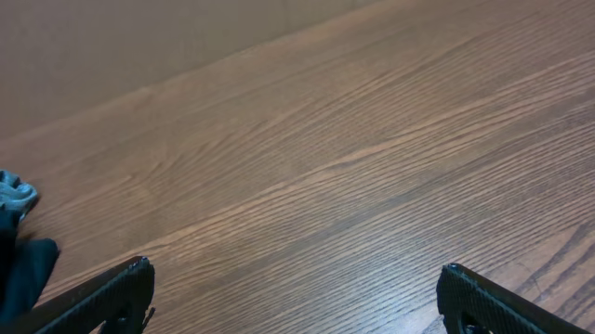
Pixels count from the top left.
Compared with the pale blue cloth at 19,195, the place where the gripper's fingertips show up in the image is lower.
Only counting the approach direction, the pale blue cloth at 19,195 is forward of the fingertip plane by 235mm.
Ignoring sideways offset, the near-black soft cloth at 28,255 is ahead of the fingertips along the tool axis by 145mm.
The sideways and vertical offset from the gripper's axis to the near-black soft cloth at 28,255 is 254mm left and 126mm down.
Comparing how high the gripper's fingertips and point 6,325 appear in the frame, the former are higher.
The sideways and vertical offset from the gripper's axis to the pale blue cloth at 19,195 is 333mm left and 115mm down.
